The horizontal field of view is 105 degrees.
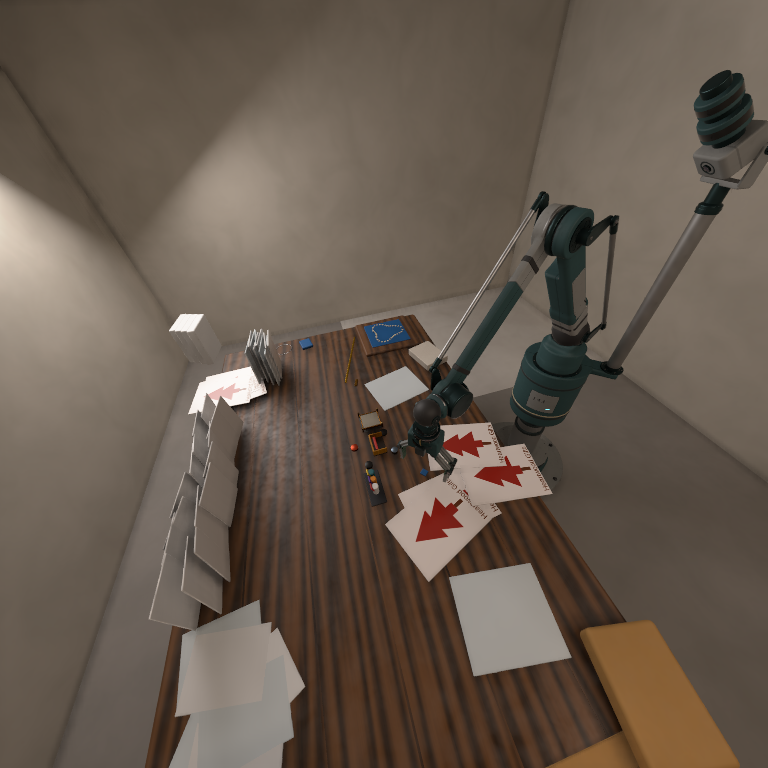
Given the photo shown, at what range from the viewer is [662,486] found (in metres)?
1.803

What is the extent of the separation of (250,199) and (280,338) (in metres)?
1.321

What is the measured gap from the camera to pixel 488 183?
2.887 metres

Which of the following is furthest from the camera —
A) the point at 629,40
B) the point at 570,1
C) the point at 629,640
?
the point at 570,1

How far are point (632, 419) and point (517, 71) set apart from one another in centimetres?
289.3

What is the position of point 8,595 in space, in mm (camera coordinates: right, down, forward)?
(-1502, 846, 1180)

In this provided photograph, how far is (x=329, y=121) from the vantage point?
2.280 metres

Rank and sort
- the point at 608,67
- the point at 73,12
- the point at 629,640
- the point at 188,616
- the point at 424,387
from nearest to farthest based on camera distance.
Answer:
1. the point at 629,640
2. the point at 188,616
3. the point at 424,387
4. the point at 73,12
5. the point at 608,67

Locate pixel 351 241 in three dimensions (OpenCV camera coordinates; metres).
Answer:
(-0.319, -1.400, 2.900)

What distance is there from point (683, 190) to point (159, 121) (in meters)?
3.472

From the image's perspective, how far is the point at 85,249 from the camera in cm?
204.7

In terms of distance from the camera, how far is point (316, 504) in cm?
111.1

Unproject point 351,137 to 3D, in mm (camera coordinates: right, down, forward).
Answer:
(-262, -1987, 2379)

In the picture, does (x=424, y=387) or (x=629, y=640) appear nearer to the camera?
(x=629, y=640)

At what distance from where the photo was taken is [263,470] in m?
1.234

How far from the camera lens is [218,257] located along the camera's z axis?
2684 millimetres

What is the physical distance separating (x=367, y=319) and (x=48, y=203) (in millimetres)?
2504

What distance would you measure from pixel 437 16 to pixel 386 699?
11.944 feet

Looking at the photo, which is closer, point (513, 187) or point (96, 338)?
point (96, 338)

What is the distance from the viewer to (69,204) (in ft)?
6.572

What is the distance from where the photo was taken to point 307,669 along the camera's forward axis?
787 mm

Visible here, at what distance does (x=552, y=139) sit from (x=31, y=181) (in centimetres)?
381.5

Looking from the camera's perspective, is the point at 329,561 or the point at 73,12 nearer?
the point at 329,561
